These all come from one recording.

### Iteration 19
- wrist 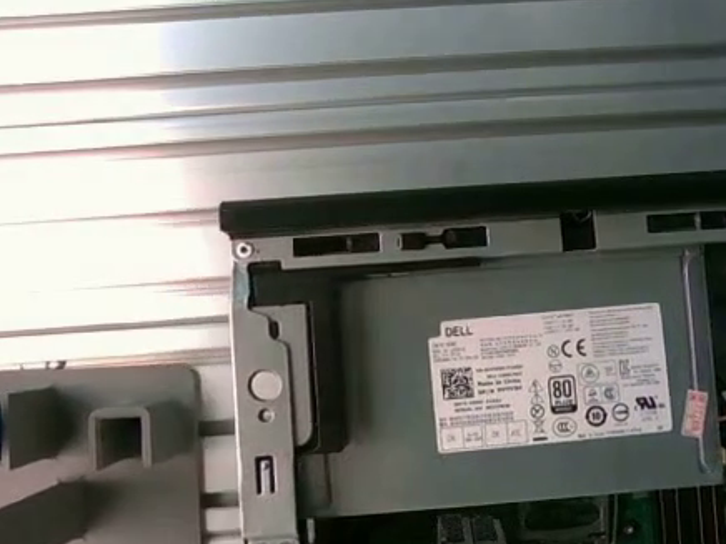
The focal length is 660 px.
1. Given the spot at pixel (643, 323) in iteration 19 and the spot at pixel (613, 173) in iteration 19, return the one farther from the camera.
the spot at pixel (613, 173) in iteration 19

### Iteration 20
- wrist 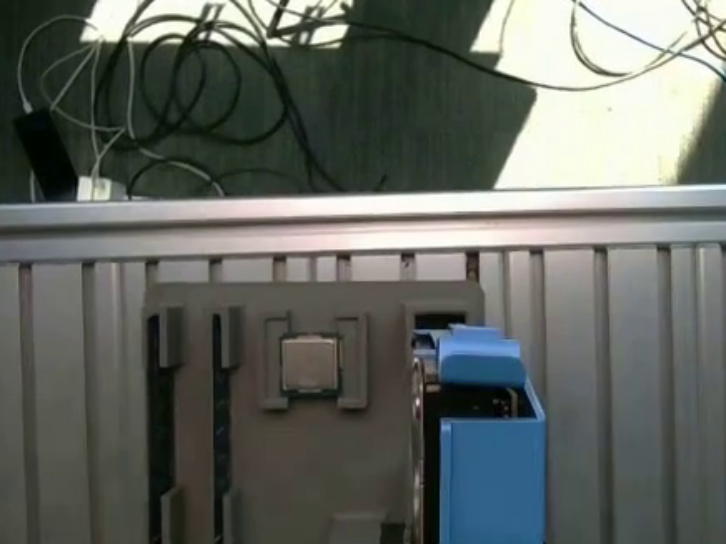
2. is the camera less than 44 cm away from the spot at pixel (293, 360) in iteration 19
yes
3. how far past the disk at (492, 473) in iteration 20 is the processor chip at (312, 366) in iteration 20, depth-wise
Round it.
28 cm
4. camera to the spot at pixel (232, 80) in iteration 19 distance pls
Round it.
39 cm
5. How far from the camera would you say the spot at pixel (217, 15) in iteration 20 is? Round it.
130 cm
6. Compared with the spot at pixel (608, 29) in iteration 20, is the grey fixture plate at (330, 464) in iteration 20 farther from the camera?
no
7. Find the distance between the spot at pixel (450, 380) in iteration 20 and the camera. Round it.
12 cm
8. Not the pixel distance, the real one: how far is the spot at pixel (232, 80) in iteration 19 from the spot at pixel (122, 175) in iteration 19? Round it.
8 cm
